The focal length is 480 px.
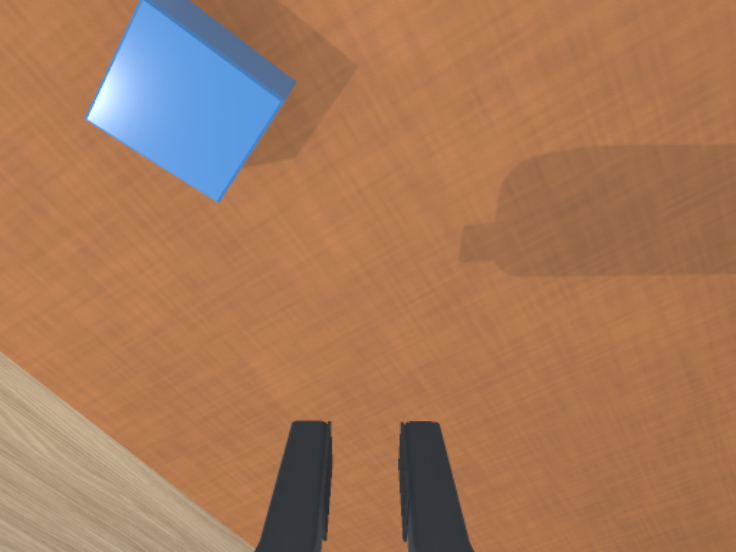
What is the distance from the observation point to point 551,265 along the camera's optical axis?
203mm

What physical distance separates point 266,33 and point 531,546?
32.5 cm

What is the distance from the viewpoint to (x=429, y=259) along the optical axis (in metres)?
0.199

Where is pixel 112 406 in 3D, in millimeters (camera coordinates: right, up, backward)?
(-124, -63, -233)

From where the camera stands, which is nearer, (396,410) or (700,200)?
(700,200)

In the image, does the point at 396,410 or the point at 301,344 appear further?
the point at 396,410

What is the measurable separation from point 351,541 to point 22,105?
0.281 metres

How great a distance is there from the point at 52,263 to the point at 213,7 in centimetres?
12.0

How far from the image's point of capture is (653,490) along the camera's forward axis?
28.3cm

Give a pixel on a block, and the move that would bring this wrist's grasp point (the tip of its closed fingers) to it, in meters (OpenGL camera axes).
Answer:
(189, 94), offset (-0.048, 0.090, -0.013)

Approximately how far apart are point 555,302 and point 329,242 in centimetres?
10.4

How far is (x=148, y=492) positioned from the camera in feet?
4.635

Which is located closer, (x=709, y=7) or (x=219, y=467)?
(x=709, y=7)

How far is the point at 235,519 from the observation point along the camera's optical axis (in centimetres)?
28.1

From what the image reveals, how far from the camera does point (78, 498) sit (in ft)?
4.637

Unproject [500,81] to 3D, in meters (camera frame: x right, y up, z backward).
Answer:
(0.046, 0.067, -0.165)

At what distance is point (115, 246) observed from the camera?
0.191 metres

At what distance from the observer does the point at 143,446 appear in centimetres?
24.7
